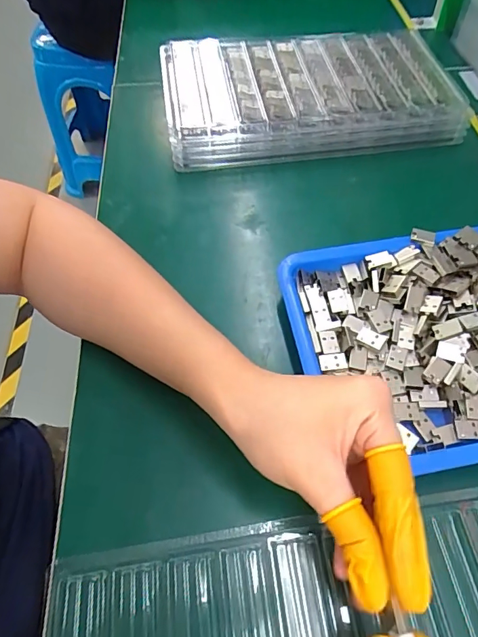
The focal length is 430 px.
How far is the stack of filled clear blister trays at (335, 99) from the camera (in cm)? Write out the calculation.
Edges: (165, 121), (461, 92)
Actual span: about 31.9 cm
Span in the image = sqrt((461 - 165)^2 + (121 - 92)^2) = 297 px
Depth = focal length * actual span / span in the image = 430 * 31.9 / 297 = 46.2 cm
